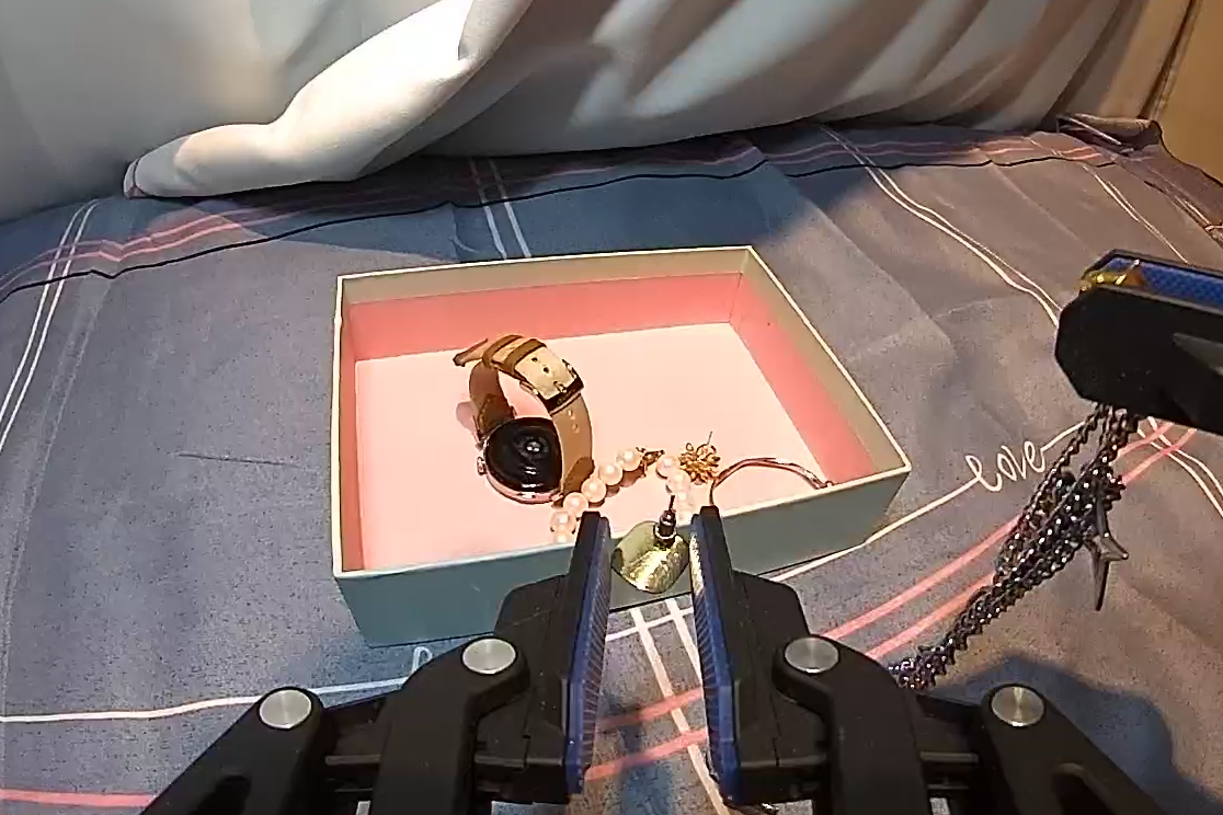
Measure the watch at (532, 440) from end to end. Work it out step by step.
Real size ≈ 6.5 cm
Endpoints: (509, 335), (546, 501)
Apparent size = √((546 - 509)² + (501 - 335)²) = 170 px
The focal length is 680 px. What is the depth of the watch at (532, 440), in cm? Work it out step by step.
Depth = focal length × real size / apparent size = 680 × 6.5 / 170 = 26.0 cm
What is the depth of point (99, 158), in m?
0.339
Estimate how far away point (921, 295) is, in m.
0.376
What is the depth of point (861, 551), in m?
0.255
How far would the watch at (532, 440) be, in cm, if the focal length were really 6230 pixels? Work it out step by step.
Depth = focal length × real size / apparent size = 6230 × 6.5 / 170 = 238.2 cm
